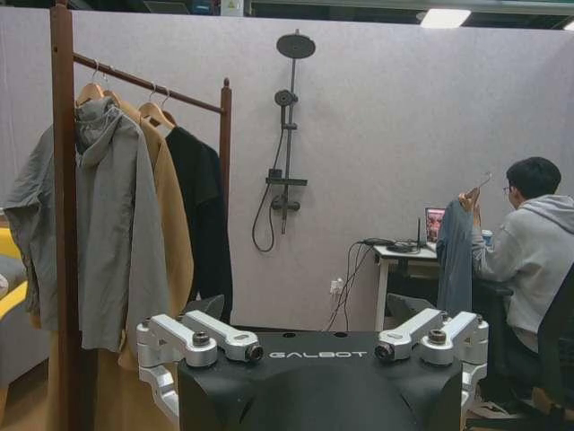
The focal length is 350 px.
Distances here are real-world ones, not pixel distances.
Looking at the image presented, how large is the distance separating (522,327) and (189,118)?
2.267 metres

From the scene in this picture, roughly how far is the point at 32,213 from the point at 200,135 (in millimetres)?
1511

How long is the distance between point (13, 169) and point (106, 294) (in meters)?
2.186

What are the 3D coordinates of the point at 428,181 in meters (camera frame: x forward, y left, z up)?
(2.444, -0.969, 0.274)

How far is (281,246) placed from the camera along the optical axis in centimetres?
253.3

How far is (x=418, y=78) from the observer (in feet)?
7.796

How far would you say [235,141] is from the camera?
2.470 m

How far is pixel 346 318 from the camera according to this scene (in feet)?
8.337

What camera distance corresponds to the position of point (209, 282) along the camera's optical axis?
1.173 meters

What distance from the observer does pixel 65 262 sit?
38.05 inches

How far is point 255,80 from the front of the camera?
2.423 metres

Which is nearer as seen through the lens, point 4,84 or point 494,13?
point 4,84

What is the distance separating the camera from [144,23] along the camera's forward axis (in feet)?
7.920

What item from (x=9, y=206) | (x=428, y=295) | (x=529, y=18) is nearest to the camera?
(x=9, y=206)

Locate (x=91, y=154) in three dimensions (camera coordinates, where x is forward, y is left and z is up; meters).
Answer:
(0.940, 0.529, 0.178)

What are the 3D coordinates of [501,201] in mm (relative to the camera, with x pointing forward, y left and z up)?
(2426, -1474, 137)

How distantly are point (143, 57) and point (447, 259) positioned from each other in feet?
7.670

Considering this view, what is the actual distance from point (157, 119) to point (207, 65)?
1.424m

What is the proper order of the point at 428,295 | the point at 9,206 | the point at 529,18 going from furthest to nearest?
the point at 529,18
the point at 428,295
the point at 9,206

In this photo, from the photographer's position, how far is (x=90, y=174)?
3.190ft

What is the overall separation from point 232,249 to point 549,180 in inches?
73.80

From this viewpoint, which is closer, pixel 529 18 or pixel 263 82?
pixel 263 82
